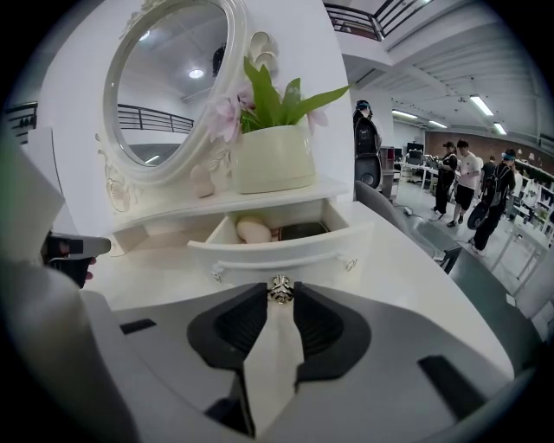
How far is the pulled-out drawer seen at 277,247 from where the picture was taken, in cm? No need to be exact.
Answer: Around 10cm
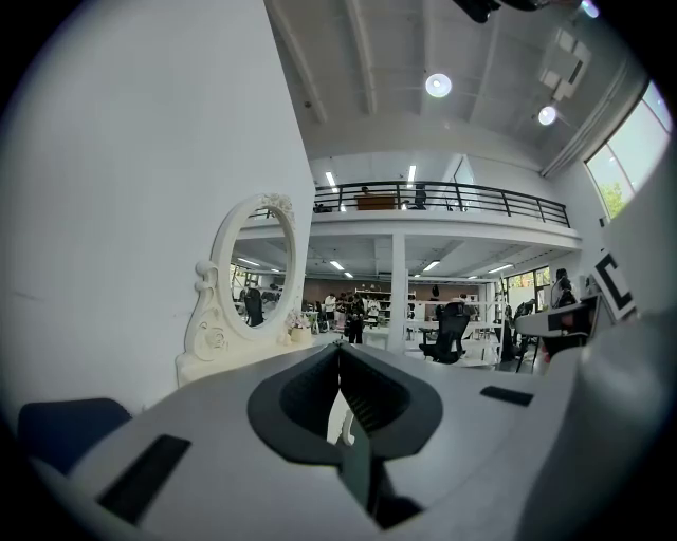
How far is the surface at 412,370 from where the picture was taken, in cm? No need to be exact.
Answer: Around 7cm
